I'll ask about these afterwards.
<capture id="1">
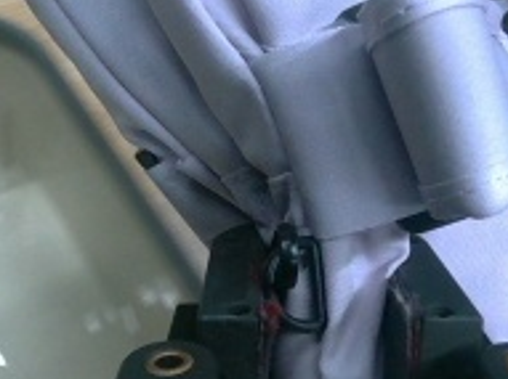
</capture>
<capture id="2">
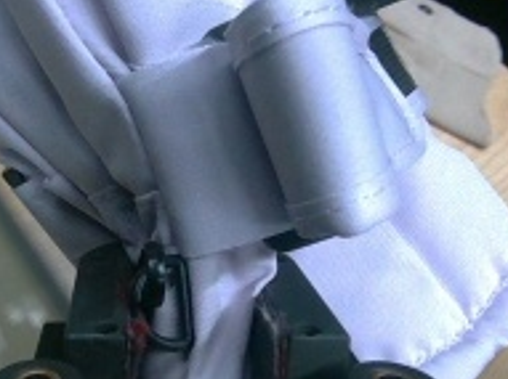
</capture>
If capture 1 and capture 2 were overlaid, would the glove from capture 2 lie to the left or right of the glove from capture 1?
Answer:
Left
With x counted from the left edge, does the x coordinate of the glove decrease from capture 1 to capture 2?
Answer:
Yes
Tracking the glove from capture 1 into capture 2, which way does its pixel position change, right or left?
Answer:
Left
